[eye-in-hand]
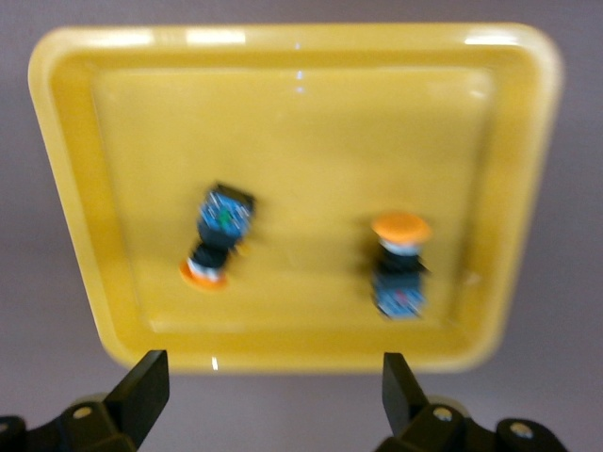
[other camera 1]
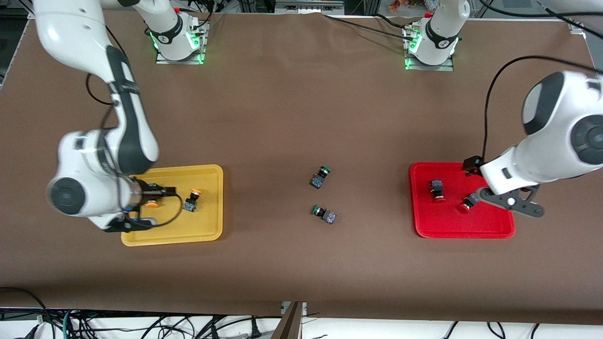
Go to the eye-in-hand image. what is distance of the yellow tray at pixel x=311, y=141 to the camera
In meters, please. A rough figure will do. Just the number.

0.27

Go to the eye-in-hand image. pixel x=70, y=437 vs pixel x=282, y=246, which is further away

pixel x=282, y=246

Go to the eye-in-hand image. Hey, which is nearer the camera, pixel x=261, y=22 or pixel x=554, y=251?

pixel x=261, y=22

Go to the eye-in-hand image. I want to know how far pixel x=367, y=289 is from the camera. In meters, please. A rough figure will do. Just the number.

0.33

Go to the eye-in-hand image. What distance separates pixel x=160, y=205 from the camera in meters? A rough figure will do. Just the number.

0.29

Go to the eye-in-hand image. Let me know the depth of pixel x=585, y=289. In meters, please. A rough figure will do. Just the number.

0.32

